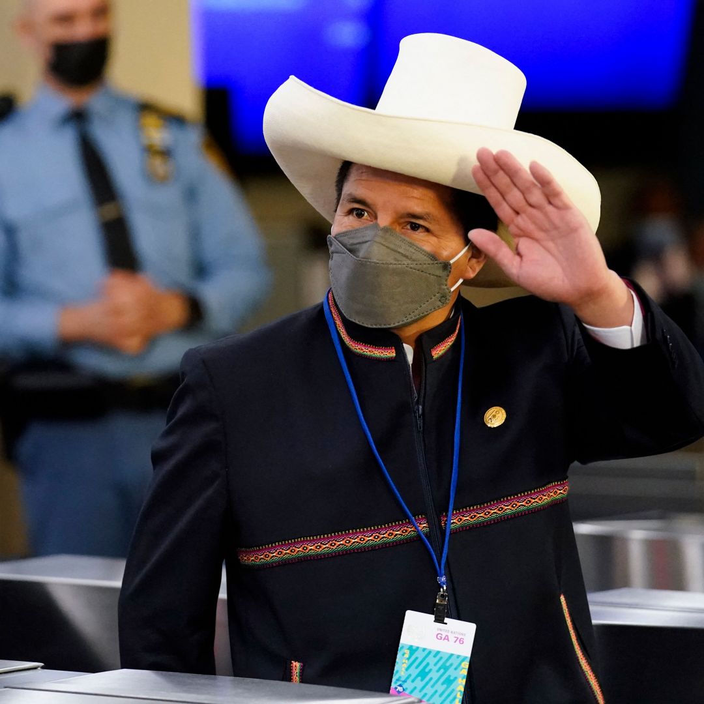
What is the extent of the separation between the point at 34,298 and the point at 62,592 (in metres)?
3.83

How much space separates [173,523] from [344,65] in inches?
302

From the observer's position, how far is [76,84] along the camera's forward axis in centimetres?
852

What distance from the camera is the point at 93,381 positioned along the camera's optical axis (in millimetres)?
8437

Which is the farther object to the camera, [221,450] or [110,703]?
[221,450]

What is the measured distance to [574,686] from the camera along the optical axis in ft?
10.7

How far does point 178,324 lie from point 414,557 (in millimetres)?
5451

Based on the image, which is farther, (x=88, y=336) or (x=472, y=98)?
(x=88, y=336)

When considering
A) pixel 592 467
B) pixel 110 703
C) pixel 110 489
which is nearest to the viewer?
pixel 110 703

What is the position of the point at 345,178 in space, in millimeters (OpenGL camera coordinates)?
(-10, 249, -3578)

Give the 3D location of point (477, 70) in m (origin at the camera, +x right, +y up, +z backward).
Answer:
(0.18, 0.40, -3.55)

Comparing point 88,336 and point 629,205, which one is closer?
point 88,336

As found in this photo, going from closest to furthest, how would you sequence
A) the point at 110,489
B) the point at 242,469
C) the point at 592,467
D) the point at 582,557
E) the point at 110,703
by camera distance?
the point at 110,703, the point at 242,469, the point at 582,557, the point at 110,489, the point at 592,467

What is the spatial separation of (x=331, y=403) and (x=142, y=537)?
312 millimetres

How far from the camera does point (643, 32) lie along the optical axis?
12.2m

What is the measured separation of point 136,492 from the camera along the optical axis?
8.23 m

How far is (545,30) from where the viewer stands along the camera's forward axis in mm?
11781

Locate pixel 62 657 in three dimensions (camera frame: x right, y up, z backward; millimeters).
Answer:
(-515, -543, -4422)

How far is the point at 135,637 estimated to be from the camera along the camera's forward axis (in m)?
3.23

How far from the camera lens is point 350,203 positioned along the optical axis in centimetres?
340

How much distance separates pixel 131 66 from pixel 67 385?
1.44 meters

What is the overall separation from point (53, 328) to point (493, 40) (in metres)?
4.12

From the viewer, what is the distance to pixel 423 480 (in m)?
3.28
